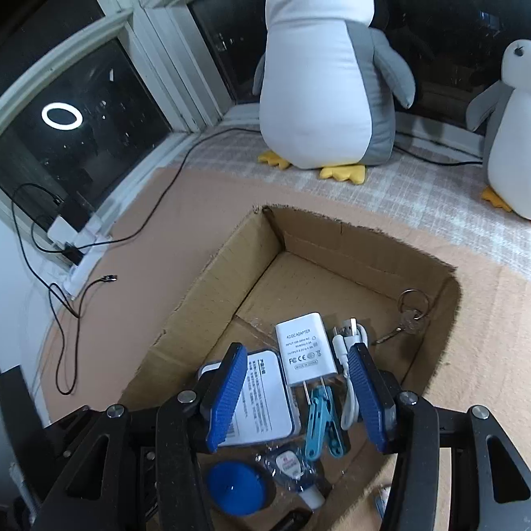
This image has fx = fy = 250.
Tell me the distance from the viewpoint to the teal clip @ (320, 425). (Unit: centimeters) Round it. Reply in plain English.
From the lens, the teal clip @ (320, 425) is about 15 cm away.
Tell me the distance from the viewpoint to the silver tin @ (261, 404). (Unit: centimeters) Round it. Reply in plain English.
From the lens, the silver tin @ (261, 404) is about 16 cm away.
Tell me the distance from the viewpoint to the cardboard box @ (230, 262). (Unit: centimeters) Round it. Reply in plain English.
From the lens, the cardboard box @ (230, 262) is about 20 cm away.
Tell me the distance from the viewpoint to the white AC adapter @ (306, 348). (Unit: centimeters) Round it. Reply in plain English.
From the lens, the white AC adapter @ (306, 348) is about 17 cm away.
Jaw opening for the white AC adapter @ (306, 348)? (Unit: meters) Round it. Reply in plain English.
The white AC adapter @ (306, 348) is approximately 0.04 m in width.
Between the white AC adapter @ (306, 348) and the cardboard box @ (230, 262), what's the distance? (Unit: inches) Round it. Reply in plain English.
From the white AC adapter @ (306, 348) to the cardboard box @ (230, 262) it is 4 in.
